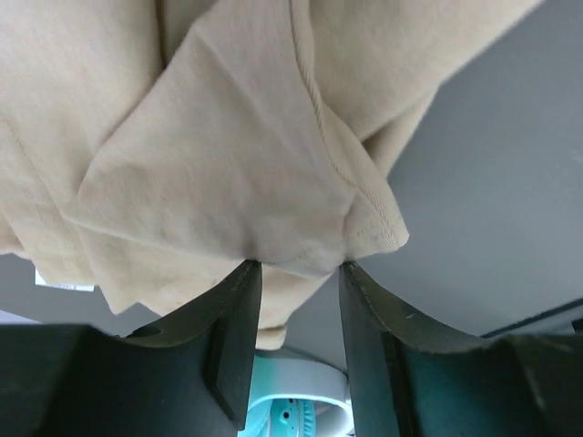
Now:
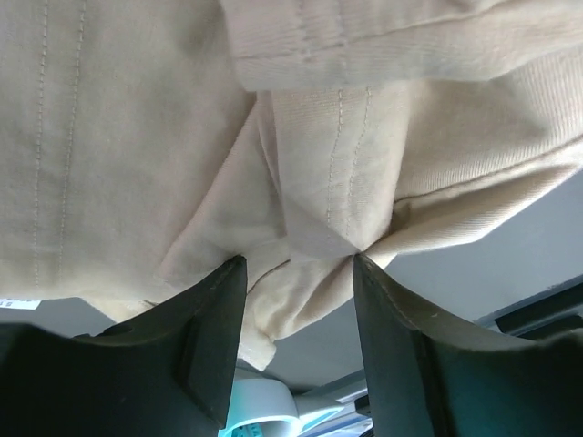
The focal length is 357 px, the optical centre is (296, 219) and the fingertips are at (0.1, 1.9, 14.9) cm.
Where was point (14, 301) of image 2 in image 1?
[75, 286]
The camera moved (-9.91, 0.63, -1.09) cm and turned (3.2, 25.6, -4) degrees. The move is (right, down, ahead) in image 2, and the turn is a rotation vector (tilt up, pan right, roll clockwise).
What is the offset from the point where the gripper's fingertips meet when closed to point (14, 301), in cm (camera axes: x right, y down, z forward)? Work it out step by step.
Match in image 1: (75, 286)
Lens distortion: small
Without the rotation = (75, 286) rotated by (-3.2, -25.6, 4) degrees = (-279, 320)
Shift in x = -279 - 14 = -293 px
Pixels from centre = -279 - 296 = -575 px
Depth = (focal length × move right - pixels from centre × move ahead) / shift = (357 × (-9.91) - (-575) × (-1.09)) / (-293) = (-3537.87 - 626.75) / (-293) = -4164.62 / (-293) = 14.2 cm
Right of the camera ≈ -11.4 cm
Down from the camera ≈ 3.3 cm
From the fingertips = (right, down, depth) - fingertips = (-11.4, 3.3, 14.2) - (0.1, 1.9, 14.9) = (-11.5, 1.4, -0.7) cm
Between the fingers? no
